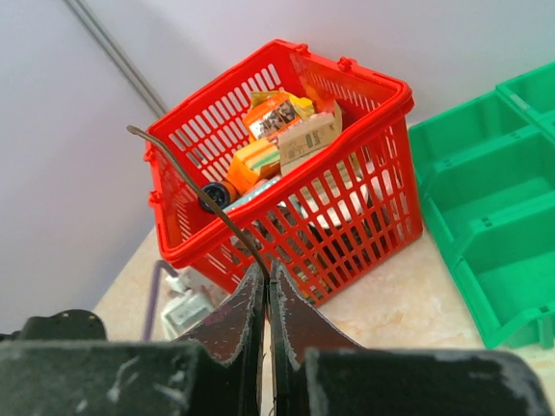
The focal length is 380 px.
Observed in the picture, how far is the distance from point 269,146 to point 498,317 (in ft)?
1.496

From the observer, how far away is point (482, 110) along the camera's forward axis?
586 millimetres

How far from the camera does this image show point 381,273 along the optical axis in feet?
1.769

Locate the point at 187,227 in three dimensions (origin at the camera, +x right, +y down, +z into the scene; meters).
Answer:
(-0.119, 0.026, 0.502)

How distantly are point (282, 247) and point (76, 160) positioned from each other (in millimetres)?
671

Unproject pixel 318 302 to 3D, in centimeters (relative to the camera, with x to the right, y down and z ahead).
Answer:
(5.9, 13.5, 53.5)

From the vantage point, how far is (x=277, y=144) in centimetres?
72.1

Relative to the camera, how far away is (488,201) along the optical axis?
53.2 cm

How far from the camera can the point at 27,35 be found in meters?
0.809

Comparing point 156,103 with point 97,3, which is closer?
point 97,3

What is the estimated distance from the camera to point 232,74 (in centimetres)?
73.5

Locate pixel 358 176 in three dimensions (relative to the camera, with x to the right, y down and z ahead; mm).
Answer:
(112, -43, 522)

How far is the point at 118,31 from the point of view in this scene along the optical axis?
0.912 meters

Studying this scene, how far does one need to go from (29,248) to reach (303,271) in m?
0.648

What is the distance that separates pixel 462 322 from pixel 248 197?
334 mm

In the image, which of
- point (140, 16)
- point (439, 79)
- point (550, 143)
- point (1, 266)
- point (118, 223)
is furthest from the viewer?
point (118, 223)

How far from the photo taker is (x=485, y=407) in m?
0.030

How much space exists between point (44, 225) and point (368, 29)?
30.58 inches

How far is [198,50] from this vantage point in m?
0.859

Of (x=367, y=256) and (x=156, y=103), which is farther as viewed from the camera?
(x=156, y=103)

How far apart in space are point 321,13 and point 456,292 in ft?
1.723

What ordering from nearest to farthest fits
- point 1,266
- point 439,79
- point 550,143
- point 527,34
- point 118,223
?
point 550,143 → point 527,34 → point 439,79 → point 1,266 → point 118,223

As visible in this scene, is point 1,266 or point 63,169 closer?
point 1,266
